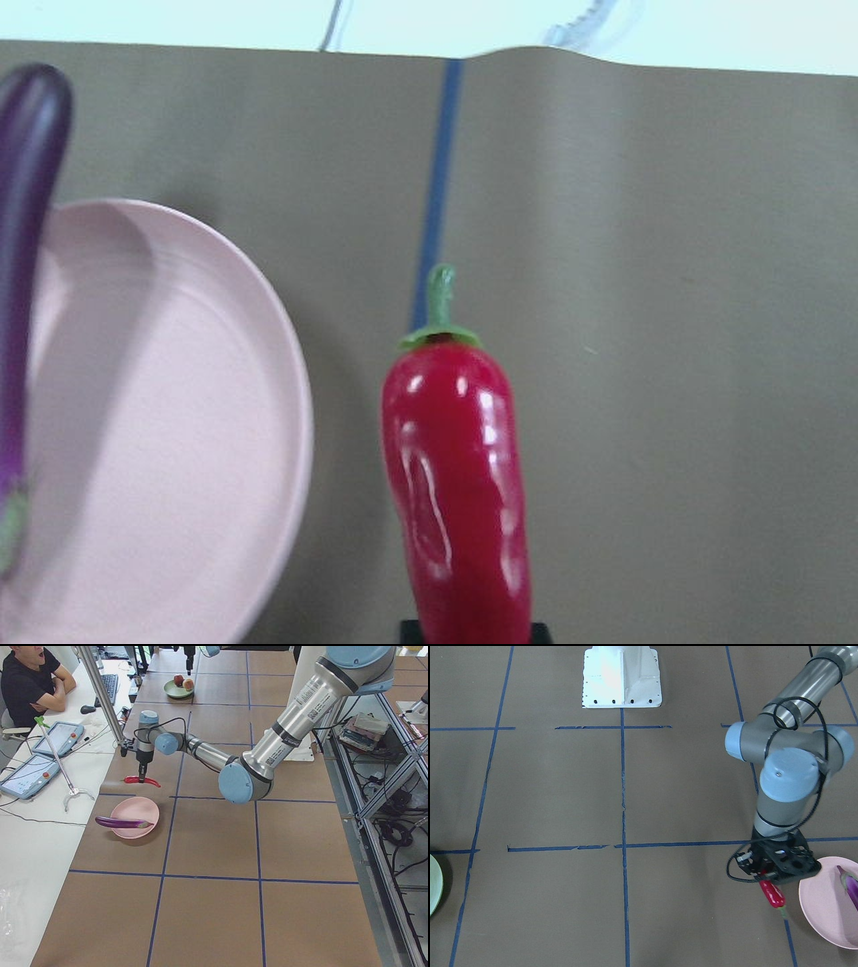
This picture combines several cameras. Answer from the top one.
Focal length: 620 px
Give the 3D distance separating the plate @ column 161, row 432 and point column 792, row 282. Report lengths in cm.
29.9
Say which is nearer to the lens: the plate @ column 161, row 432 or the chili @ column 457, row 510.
chili
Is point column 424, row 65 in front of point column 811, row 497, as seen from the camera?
No.
